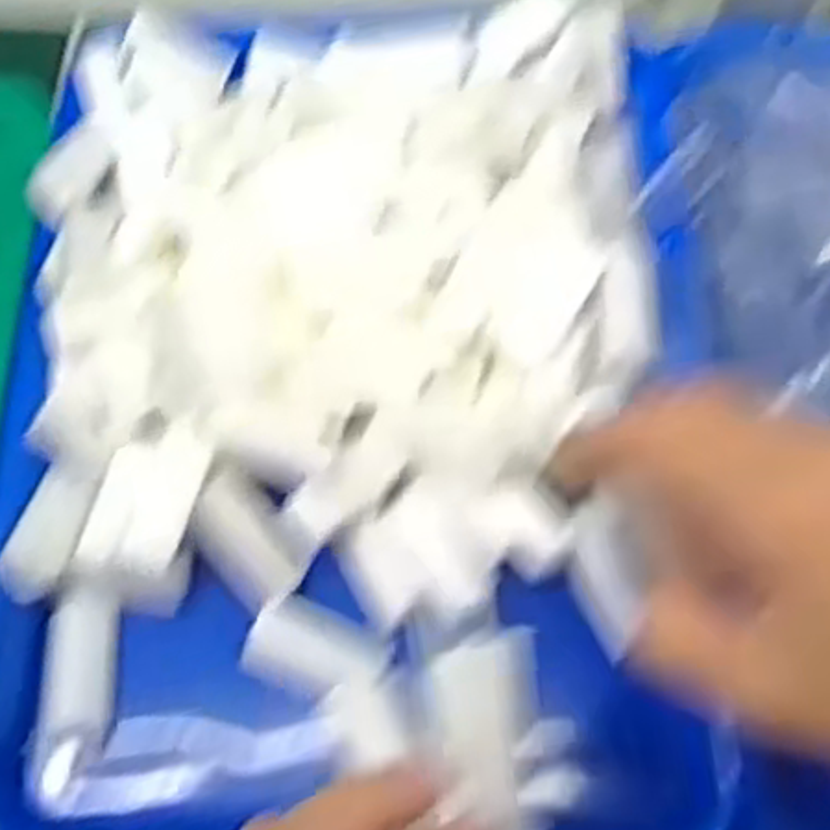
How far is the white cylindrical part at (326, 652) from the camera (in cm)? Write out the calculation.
Opposite edges: (256, 616), (385, 673)
Real span ≈ 4.8 cm
Span in pixels = √((385 − 256)² + (673 − 616)²) = 141 px
Focal length ≈ 1270 px
Distance = focal length × real span ÷ span in pixels = 1270 × 4.8 ÷ 141 = 43.2 cm
